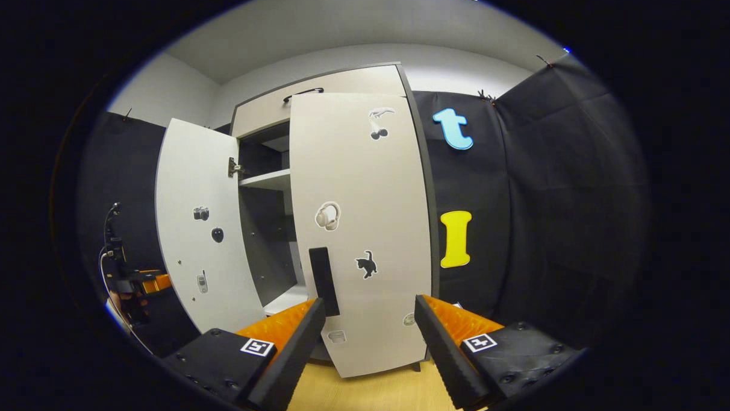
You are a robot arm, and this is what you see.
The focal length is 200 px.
Question: Could you estimate how far the shoe cabinet seen at 333,81 is from the camera? A rough figure will do. Answer in a sentence.
Answer: Relative to the camera, the shoe cabinet seen at 333,81 sits at a depth of 42 centimetres.

Question: Could you estimate how far the spot at 224,120 is from the camera? A rough figure will do. Answer in a sentence.
Answer: Relative to the camera, the spot at 224,120 sits at a depth of 113 centimetres.

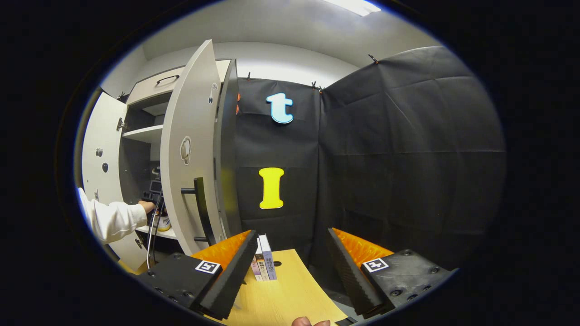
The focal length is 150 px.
Question: Could you estimate how far the dark handle seen at 201,210 is from the camera? A rough figure will do. Answer in a sentence.
Answer: Relative to the camera, the dark handle seen at 201,210 sits at a depth of 17 centimetres.

Question: Could you estimate how far the spot at 200,189 is from the camera? A rough figure will do. Answer in a sentence.
Answer: Relative to the camera, the spot at 200,189 sits at a depth of 18 centimetres.

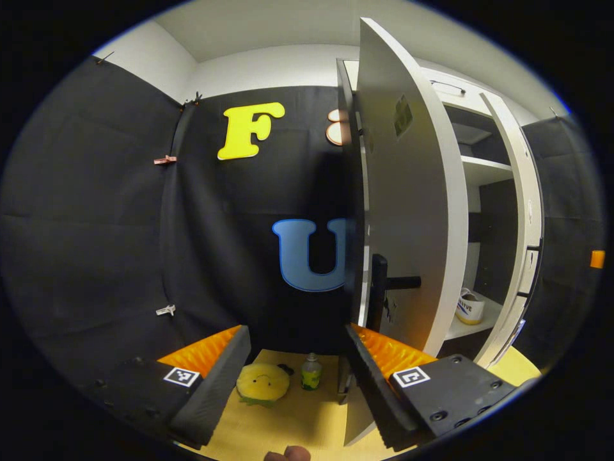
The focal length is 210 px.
Question: Could you estimate how far the small bottle seen at 309,372 is from the camera? A rough figure will do. Answer in a sentence.
Answer: Relative to the camera, the small bottle seen at 309,372 sits at a depth of 50 centimetres.

Question: Could you estimate how far the yellow plush seen at 262,383 is from the camera? A rough figure will do. Answer in a sentence.
Answer: Relative to the camera, the yellow plush seen at 262,383 sits at a depth of 42 centimetres.

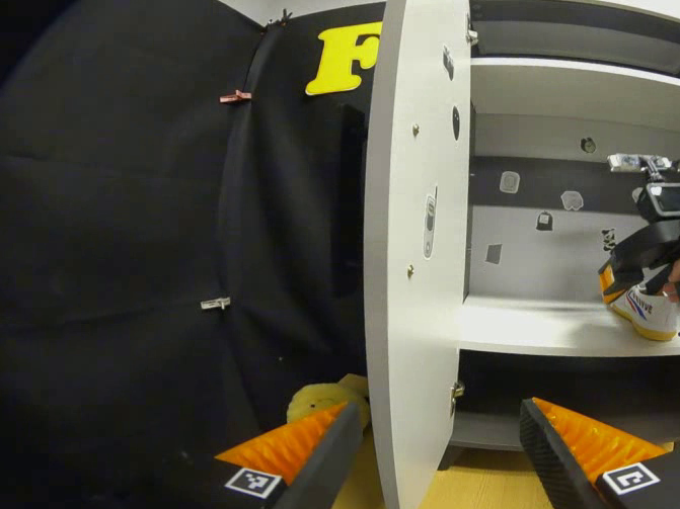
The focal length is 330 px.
Question: Could you estimate how far the spot at 561,191 is from the camera? A rough figure will do. Answer in a sentence.
Answer: Relative to the camera, the spot at 561,191 sits at a depth of 51 centimetres.

Question: Could you estimate how far the spot at 527,427 is from the camera? A rough figure will do. Answer in a sentence.
Answer: Relative to the camera, the spot at 527,427 sits at a depth of 11 centimetres.

